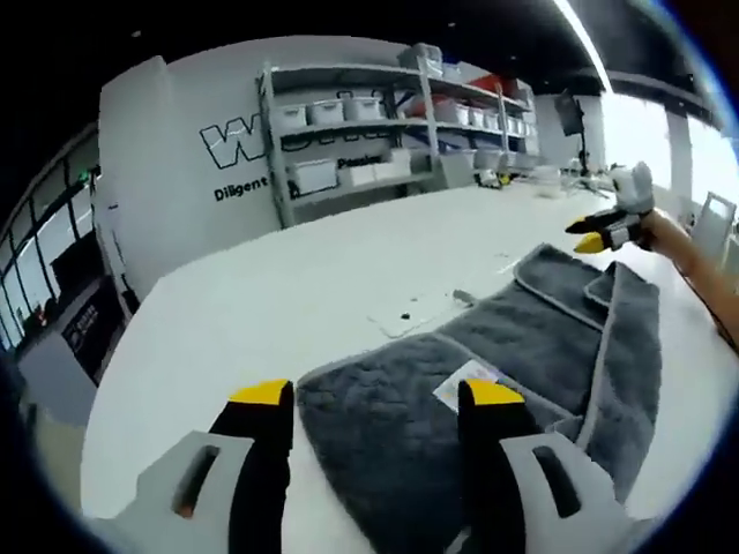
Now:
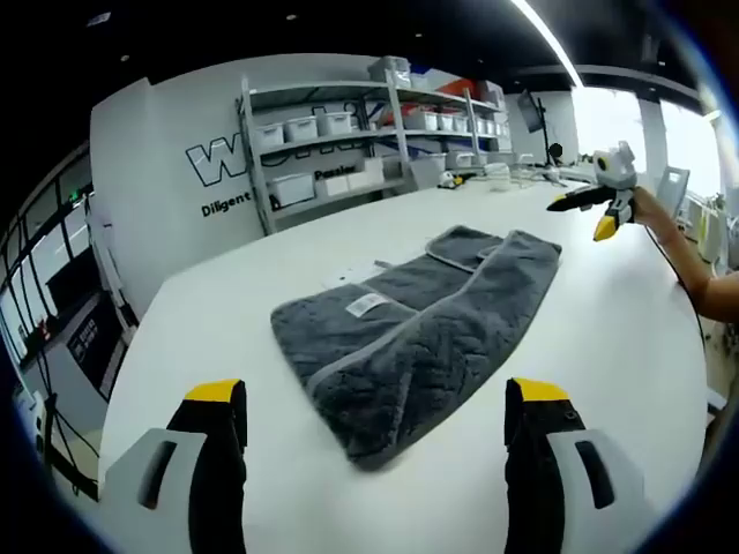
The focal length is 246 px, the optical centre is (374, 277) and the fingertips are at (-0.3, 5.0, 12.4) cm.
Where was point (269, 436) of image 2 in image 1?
out of view
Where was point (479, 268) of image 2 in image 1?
[608, 324]
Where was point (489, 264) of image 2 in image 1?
[616, 320]
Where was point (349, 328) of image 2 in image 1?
[448, 439]
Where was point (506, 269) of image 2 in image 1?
[635, 328]
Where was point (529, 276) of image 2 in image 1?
[655, 339]
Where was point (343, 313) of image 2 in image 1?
[430, 401]
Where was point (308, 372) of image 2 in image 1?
[389, 534]
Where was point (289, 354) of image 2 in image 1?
[343, 490]
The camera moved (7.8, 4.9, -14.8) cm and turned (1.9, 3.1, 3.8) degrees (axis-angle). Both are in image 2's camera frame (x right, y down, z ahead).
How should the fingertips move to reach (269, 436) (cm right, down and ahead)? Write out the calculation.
Same point in image 1: out of view, so can't triangulate
Depth ≈ 16.1 cm
Right of the camera ≈ -8.9 cm
Down from the camera ≈ 13.5 cm
From the fingertips = (right, down, depth) - fingertips = (-8.9, 13.5, 16.1) - (-0.3, 5.0, 12.4) = (-8.6, 8.5, 3.7) cm
Is that point where the fingertips would close? no
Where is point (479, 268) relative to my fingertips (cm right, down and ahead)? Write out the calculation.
Same point in image 1: (608, 324)
Lens distortion: too large to triangulate
Depth ≈ 30.3 cm
Right of the camera ≈ 13.9 cm
Down from the camera ≈ -1.1 cm
From the fingertips = (right, down, depth) - fingertips = (13.9, -1.1, 30.3) - (-0.3, 5.0, 12.4) = (14.2, -6.1, 17.9) cm
Is that point where the fingertips would close? no
